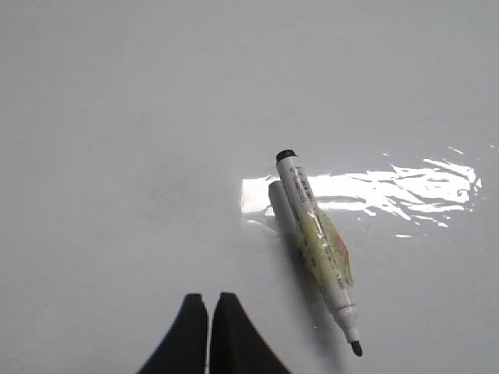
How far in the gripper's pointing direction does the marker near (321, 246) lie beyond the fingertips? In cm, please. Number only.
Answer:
13.8
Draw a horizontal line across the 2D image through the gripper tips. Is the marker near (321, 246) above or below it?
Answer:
above
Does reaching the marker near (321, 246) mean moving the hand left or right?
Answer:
right
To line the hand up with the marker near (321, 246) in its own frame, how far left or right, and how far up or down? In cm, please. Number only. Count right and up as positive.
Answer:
(6.8, -4.6)
